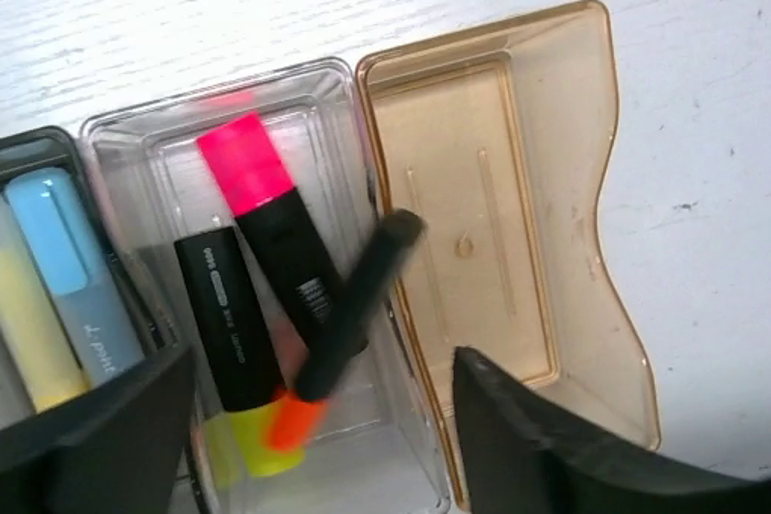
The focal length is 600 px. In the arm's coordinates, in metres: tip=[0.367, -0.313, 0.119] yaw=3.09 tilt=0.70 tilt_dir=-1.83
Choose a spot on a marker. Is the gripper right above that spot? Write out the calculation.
Marker: at (43, 197)
Where the gripper would land: (293, 296)
Gap right in the image ~ -0.088 m
Gap up in the image ~ 0.037 m
Image right, in the arm's axes = (cos(yaw), sin(yaw)) = (cos(3.09), sin(3.09)) = (-0.999, 0.052)
Image up, in the arm's axes = (-sin(yaw), cos(yaw)) = (-0.052, -0.999)
Move = gap right * image right + gap up * image up = -0.088 * (-0.999, 0.052) + 0.037 * (-0.052, -0.999) = (0.086, -0.042) m
New position = tip + move = (0.367, -0.313) + (0.086, -0.042) = (0.453, -0.355) m
Distance to move = sqrt(0.086**2 + (-0.042)**2) = 0.096 m
Lined up (within 0.02 m)? 0.096 >= 0.02, so no
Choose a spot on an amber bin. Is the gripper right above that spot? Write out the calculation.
Amber bin: at (493, 120)
Where the gripper would land: (293, 296)
Gap right in the image ~ 0.086 m
Gap up in the image ~ 0.068 m
Image right, in the arm's axes = (cos(yaw), sin(yaw)) = (cos(3.09), sin(3.09)) = (-0.999, 0.052)
Image up, in the arm's axes = (-sin(yaw), cos(yaw)) = (-0.052, -0.999)
Move = gap right * image right + gap up * image up = 0.086 * (-0.999, 0.052) + 0.068 * (-0.052, -0.999) = (-0.089, -0.063) m
New position = tip + move = (0.367, -0.313) + (-0.089, -0.063) = (0.278, -0.376) m
Distance to move = sqrt((-0.089)**2 + (-0.063)**2) = 0.109 m
Lined up (within 0.02 m)? 0.109 >= 0.02, so no
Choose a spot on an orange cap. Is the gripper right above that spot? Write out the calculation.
Orange cap: at (298, 416)
Where the gripper would land: (293, 296)
Gap right in the image ~ 0.002 m
Gap up in the image ~ -0.051 m
Image right, in the arm's axes = (cos(yaw), sin(yaw)) = (cos(3.09), sin(3.09)) = (-0.999, 0.052)
Image up, in the arm's axes = (-sin(yaw), cos(yaw)) = (-0.052, -0.999)
Move = gap right * image right + gap up * image up = 0.002 * (-0.999, 0.052) + (-0.051) * (-0.052, -0.999) = (0.001, 0.051) m
New position = tip + move = (0.367, -0.313) + (0.001, 0.051) = (0.368, -0.262) m
Distance to move = sqrt(0.001**2 + 0.051**2) = 0.051 m
Lined up (within 0.02 m)? 0.051 >= 0.02, so no
